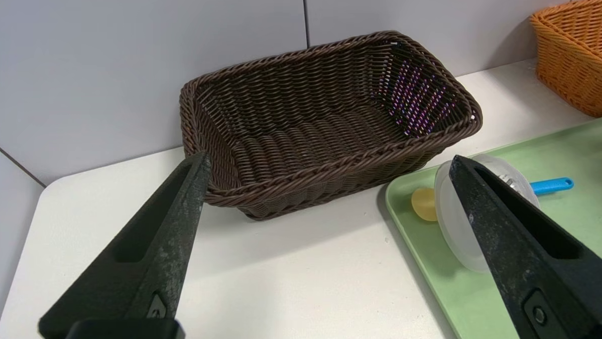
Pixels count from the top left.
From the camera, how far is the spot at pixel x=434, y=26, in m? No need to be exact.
0.44 meters

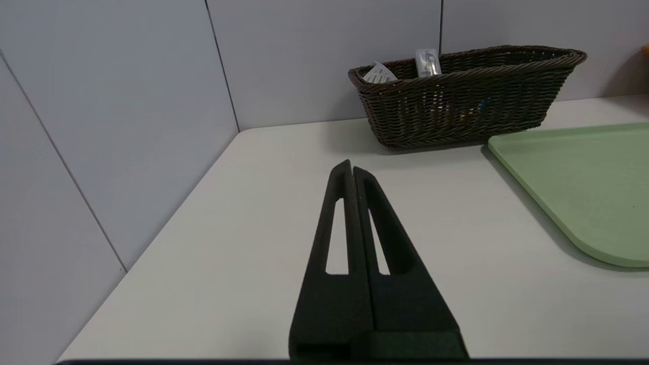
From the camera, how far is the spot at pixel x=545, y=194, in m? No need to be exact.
0.36 meters

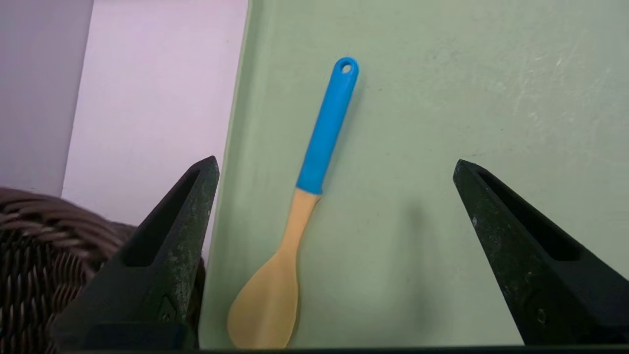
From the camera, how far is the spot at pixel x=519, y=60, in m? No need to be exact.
0.16 meters

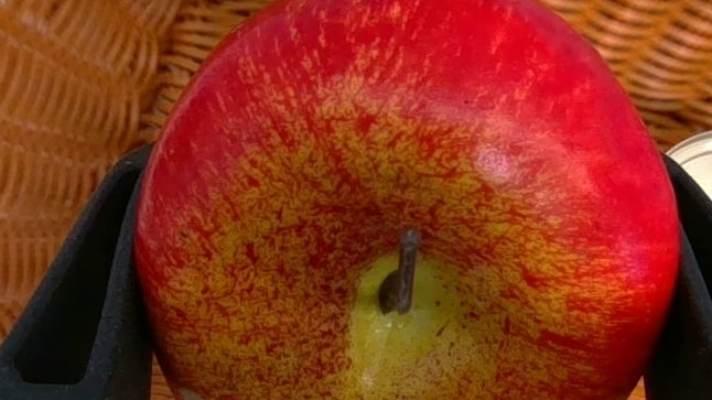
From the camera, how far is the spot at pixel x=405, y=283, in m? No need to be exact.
0.08 meters

